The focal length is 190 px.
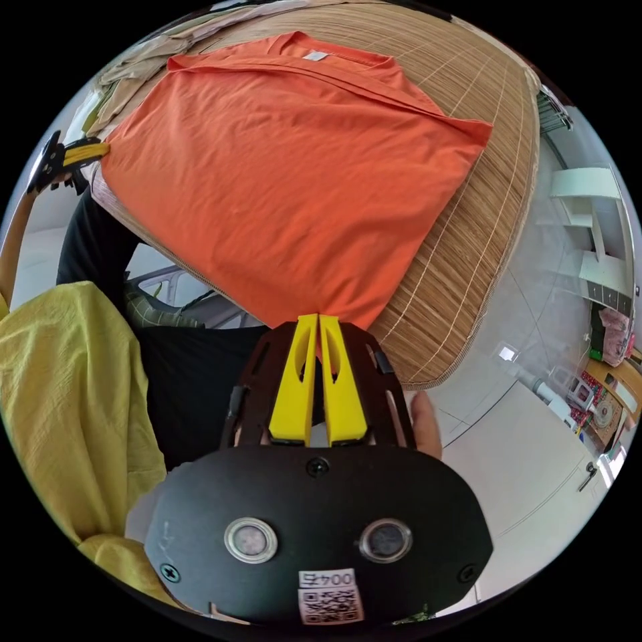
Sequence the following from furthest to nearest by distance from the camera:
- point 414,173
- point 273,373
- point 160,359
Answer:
point 160,359 > point 414,173 > point 273,373

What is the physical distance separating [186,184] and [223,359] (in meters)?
0.22

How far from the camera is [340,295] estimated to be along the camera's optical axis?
0.498ft

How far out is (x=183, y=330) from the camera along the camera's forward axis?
254 millimetres

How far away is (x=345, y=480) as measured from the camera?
0.135 feet

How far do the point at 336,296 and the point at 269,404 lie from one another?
10.6 cm

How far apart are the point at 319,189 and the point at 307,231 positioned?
0.04m

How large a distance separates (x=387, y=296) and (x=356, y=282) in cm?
3.0

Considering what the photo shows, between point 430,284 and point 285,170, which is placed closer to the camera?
point 285,170

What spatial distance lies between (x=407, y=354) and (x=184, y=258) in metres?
0.25

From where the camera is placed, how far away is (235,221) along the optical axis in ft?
0.47

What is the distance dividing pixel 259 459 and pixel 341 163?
21.8 centimetres

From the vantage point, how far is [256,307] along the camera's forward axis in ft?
0.52

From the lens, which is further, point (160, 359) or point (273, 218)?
point (160, 359)

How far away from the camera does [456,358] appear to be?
18.4cm

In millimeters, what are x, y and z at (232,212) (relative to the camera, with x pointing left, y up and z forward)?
(83, 105, 143)

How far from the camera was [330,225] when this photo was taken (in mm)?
144

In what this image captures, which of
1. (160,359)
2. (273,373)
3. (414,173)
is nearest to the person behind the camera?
(273,373)

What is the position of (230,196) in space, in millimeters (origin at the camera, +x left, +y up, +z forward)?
(88, 124, 141)

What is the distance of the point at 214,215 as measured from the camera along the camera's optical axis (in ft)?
0.47

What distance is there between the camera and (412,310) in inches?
6.71

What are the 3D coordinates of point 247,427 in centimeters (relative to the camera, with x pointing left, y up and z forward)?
(2.7, -3.7, 5.8)

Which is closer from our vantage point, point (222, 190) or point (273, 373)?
point (273, 373)
